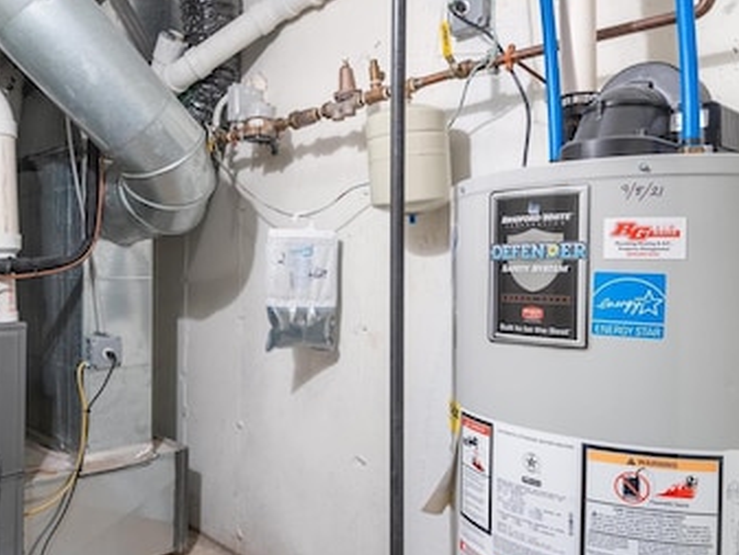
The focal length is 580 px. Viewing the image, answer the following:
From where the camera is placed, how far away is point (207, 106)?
2106mm

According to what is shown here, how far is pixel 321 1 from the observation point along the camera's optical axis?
1823mm

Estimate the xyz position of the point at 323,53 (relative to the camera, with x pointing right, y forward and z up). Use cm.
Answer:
(-17, 192, 74)

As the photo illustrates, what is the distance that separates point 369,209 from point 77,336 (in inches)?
44.6

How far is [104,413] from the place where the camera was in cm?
199

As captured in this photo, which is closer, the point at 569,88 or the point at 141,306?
the point at 569,88

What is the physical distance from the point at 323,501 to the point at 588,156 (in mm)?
1489

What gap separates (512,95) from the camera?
1.47 m

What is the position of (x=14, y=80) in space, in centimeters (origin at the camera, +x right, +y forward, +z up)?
(-143, 218, 79)

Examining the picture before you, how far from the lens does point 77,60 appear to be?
1412mm

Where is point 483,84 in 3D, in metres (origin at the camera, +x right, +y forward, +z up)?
(0.28, 1.52, 0.49)

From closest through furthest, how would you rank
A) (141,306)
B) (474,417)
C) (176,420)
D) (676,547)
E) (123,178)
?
(676,547) < (474,417) < (123,178) < (141,306) < (176,420)

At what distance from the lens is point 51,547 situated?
180 cm

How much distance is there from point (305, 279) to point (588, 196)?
1127mm

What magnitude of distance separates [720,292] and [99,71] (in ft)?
4.69

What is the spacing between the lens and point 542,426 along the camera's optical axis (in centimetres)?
79

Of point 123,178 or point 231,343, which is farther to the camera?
point 231,343

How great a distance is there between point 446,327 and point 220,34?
1.25 m

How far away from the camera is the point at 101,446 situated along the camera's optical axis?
1992mm

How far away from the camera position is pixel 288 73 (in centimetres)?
205

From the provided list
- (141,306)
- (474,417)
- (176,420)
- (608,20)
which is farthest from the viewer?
(176,420)

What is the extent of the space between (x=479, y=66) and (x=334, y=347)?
94 cm

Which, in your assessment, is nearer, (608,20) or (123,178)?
(608,20)
